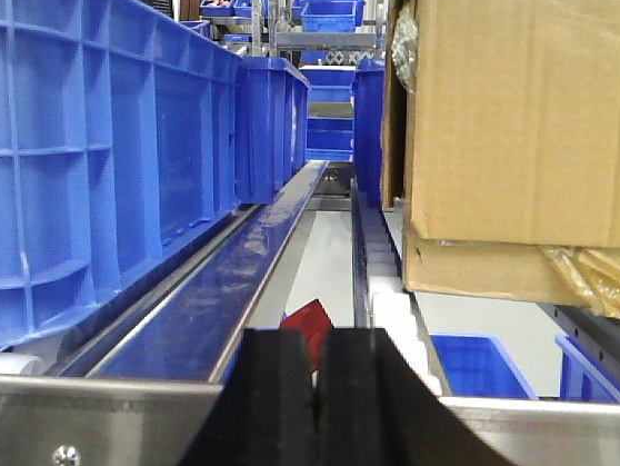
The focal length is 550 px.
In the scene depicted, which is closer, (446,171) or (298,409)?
(298,409)

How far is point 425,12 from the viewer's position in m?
0.292

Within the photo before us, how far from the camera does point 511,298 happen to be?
0.327m

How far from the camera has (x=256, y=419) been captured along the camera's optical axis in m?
0.084

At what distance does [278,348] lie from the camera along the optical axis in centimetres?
10.2

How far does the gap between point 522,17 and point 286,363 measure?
25.5 cm

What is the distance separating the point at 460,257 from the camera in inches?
12.71

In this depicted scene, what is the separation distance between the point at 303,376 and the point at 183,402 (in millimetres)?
110

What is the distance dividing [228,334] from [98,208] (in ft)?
0.305

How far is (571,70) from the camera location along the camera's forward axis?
0.286 m

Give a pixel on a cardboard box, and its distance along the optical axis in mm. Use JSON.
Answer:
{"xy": [536, 103], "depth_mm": 291}

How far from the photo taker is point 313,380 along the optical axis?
95 mm

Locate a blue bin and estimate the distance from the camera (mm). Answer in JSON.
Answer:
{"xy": [70, 138], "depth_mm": 255}

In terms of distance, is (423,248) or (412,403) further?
(423,248)

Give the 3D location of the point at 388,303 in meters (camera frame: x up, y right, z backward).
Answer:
(-0.043, 0.048, -0.336)

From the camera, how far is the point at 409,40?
0.988 feet

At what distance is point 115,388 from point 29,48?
151 millimetres

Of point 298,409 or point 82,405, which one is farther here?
point 82,405

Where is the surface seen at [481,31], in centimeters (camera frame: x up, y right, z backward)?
(10.5, 9.0, -28.6)
